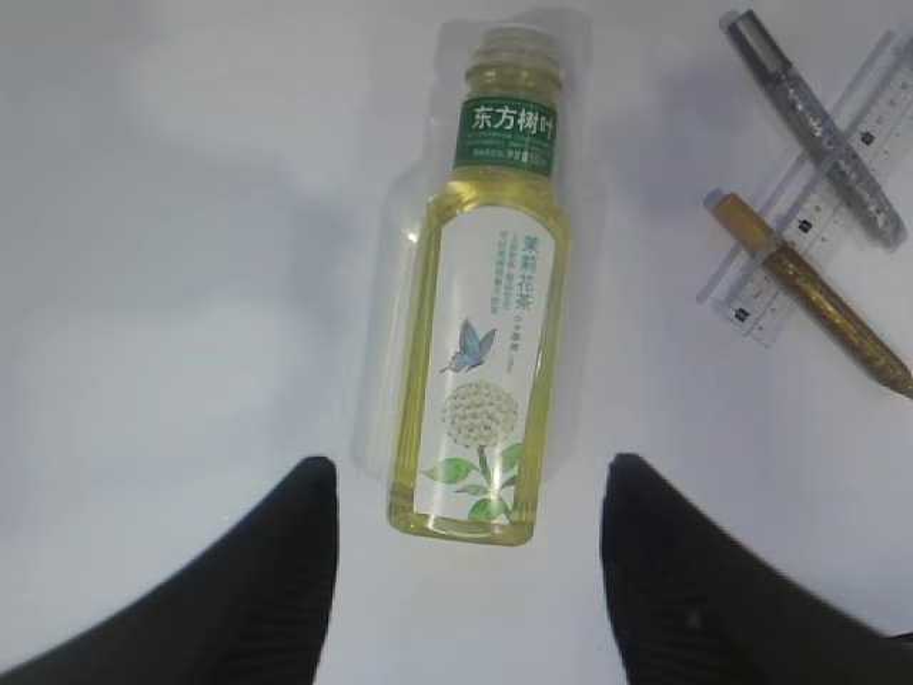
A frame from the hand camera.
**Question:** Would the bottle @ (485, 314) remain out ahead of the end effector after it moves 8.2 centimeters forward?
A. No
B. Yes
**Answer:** B

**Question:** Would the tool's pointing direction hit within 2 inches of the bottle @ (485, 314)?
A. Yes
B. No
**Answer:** A

